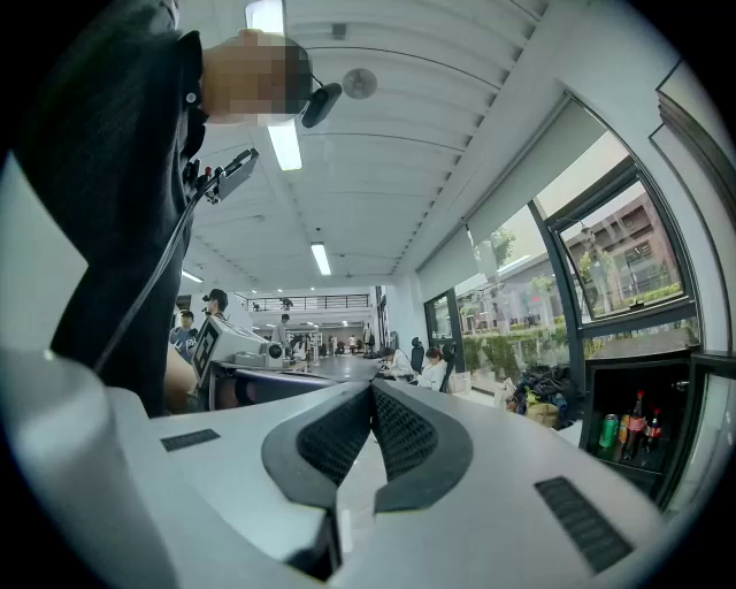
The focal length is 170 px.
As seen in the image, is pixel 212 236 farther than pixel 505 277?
Yes

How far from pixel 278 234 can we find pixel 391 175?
69.41 inches

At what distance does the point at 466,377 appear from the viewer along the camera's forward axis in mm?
1987

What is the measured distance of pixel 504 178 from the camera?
1.214 meters

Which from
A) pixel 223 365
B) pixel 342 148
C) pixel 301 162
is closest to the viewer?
pixel 223 365

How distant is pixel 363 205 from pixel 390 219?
0.470m

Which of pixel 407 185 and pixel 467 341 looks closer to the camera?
pixel 407 185

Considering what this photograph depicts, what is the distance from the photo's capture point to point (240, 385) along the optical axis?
0.118 metres

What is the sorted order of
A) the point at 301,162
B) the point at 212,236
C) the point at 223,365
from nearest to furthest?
the point at 223,365 < the point at 301,162 < the point at 212,236

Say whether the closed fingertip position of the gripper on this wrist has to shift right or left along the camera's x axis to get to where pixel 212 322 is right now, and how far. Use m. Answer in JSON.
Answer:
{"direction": "left", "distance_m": 0.162}

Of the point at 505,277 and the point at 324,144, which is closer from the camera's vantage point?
the point at 324,144

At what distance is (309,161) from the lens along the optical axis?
1.376 meters

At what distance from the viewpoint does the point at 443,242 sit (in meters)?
2.455

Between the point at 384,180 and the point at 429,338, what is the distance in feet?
8.879

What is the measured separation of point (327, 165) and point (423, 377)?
2.545m

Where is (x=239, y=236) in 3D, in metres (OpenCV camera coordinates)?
(-1.992, -0.903, 2.213)

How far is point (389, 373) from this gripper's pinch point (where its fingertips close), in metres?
2.620

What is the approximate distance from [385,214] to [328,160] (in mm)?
1059

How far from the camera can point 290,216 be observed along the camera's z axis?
1928 mm

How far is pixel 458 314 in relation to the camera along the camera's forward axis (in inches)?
92.39

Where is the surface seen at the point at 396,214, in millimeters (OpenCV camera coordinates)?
(360, -1118, 2254)

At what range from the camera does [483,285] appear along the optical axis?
187.2cm

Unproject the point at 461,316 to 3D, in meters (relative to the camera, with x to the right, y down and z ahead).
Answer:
(1.332, 0.314, 2.342)

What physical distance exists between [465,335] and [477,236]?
1364 mm

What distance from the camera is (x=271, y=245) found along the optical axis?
8.434 feet

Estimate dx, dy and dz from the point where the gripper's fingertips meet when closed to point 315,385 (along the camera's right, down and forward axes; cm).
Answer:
(-3.2, 1.3, 0.8)

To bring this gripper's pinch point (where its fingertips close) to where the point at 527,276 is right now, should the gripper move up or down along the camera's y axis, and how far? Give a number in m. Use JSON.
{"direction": "up", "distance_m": 0.225}
